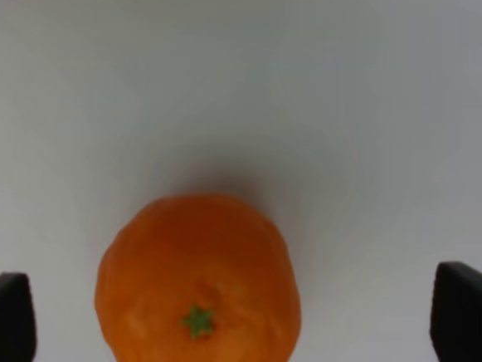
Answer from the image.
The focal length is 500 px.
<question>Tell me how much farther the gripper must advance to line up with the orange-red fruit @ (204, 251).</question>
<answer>4.7 centimetres</answer>
